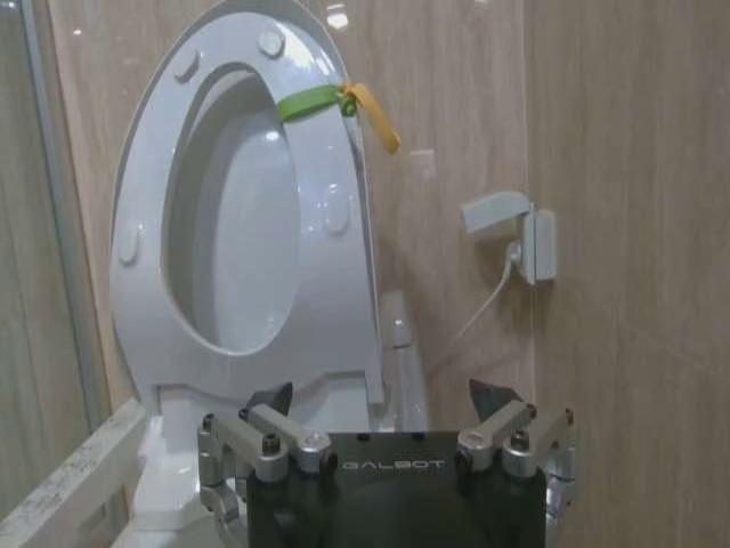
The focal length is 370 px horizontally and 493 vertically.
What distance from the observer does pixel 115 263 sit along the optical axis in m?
0.504

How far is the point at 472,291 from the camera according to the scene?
826 mm

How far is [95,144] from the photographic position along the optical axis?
89.5cm

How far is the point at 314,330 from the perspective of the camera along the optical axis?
0.478 meters

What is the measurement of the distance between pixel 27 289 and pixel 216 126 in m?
0.651

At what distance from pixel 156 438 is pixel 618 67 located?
0.734 meters

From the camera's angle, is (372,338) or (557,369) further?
(557,369)

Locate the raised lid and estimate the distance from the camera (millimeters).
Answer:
(235, 228), 568 millimeters

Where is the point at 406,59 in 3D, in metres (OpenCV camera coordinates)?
(0.086, -0.351, 0.798)

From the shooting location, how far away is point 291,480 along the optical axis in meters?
0.131

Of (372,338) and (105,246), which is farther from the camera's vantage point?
(105,246)

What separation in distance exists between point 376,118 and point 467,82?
0.415 meters

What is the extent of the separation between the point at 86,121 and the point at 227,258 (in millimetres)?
625

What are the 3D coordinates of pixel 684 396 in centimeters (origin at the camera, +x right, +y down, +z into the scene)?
(30.3, 8.6, 34.6)

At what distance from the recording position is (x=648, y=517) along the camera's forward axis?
0.420 meters

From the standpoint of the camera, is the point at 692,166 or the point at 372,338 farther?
the point at 372,338

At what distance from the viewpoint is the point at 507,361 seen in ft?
2.698

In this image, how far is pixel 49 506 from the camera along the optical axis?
45.8cm
